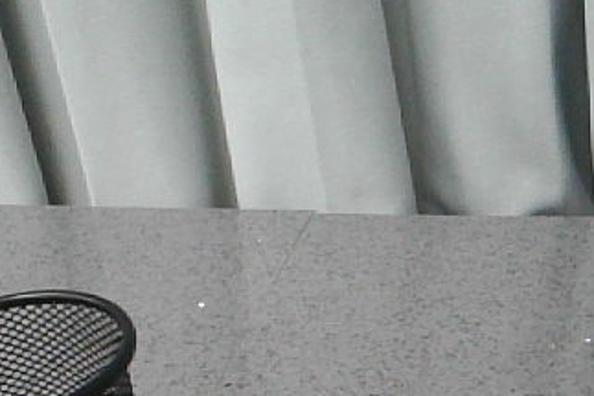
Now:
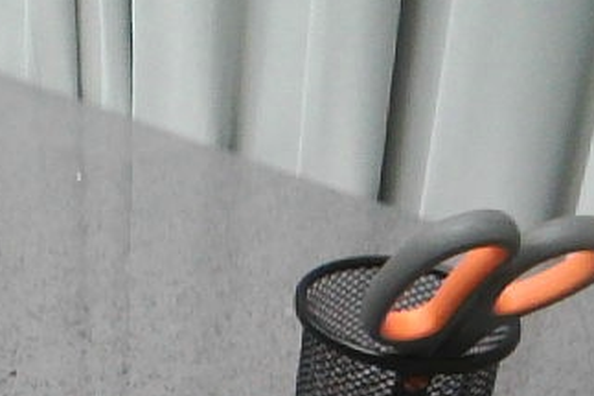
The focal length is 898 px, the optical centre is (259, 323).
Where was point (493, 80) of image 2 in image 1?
[105, 52]
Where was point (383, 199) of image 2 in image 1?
[53, 199]
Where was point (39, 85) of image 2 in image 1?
out of view
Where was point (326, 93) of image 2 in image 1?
out of view
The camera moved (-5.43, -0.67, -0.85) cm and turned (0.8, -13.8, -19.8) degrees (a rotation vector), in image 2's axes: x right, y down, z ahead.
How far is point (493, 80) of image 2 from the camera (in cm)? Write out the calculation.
In image 1: (105, 52)
Lens distortion: small
Without the rotation = (105, 52) rotated by (-0.8, 13.8, 19.8) degrees = (417, 66)
Shift in x = 417 - 493 = -76 px
Pixels from centre = 417 - 259 = 158 px
Depth = (focal length * move right - pixels from centre * move ahead) / shift = (898 * (-5.43) - 158 * (-0.85)) / (-76) = (-4876.14 - (-134.3)) / (-76) = -4741.84 / (-76) = 62.4 cm
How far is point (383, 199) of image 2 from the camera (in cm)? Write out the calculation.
In image 1: (53, 199)
Lens distortion: small
Without the rotation = (53, 199) rotated by (-0.8, 13.8, 19.8) degrees = (319, 189)
Shift in x = 319 - 383 = -64 px
Pixels from centre = 319 - 259 = 60 px
Depth = (focal length * move right - pixels from centre * move ahead) / shift = (898 * (-5.43) - 60 * (-0.85)) / (-64) = (-4876.14 - (-51)) / (-64) = -4825.14 / (-64) = 75.4 cm
